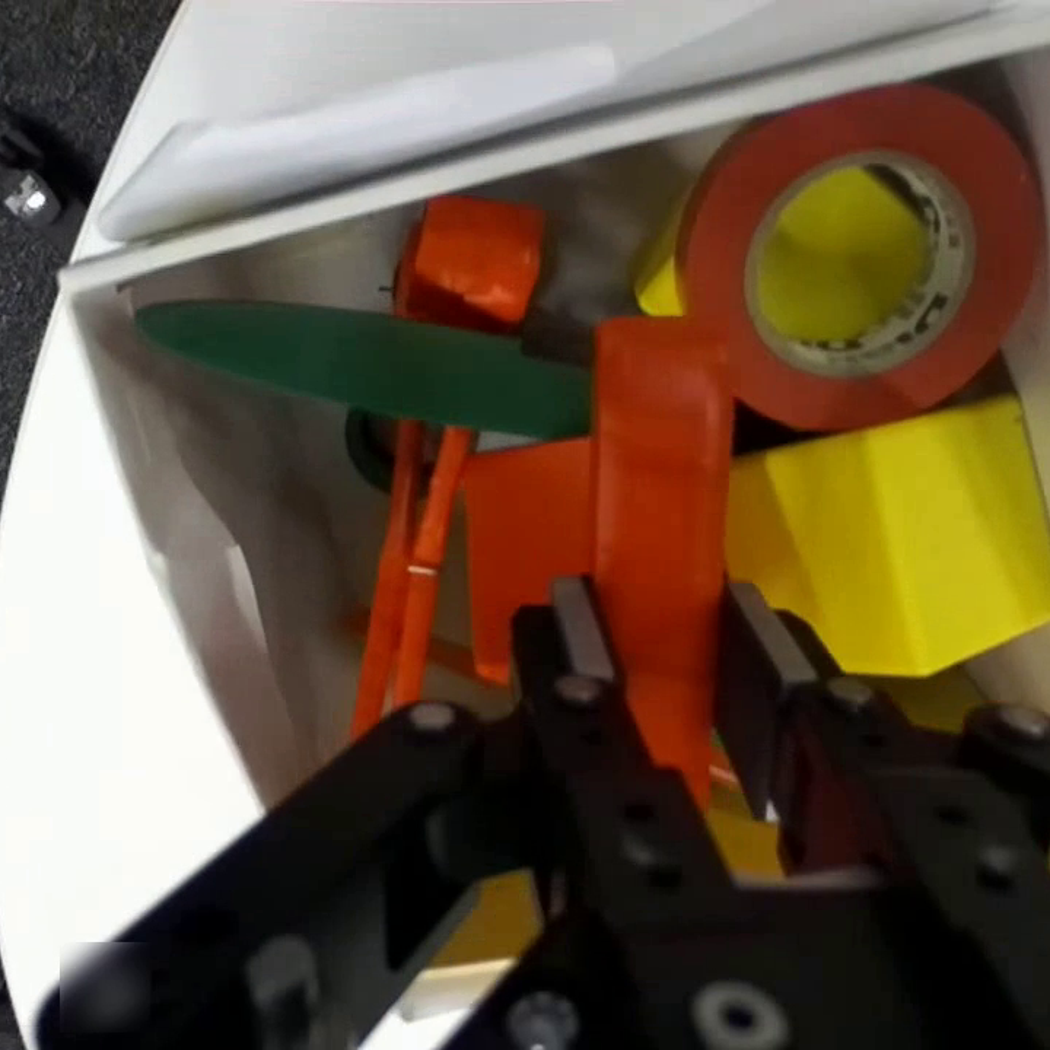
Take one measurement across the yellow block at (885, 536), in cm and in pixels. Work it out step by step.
Physical span ≈ 4.9 cm
Endpoints: (861, 430), (918, 676)
Apparent span = √((918 − 861)² + (676 − 430)²) = 253 px
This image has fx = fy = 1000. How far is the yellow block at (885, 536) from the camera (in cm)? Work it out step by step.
Distance from the camera = focal length × physical span ÷ apparent span = 1000 × 4.9 ÷ 253 = 19.4 cm
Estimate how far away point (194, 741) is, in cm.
33.7
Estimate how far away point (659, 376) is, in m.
0.151
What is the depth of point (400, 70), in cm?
24.8
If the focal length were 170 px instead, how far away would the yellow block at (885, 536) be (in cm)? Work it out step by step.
Distance from the camera = focal length × physical span ÷ apparent span = 170 × 4.9 ÷ 253 = 3.3 cm
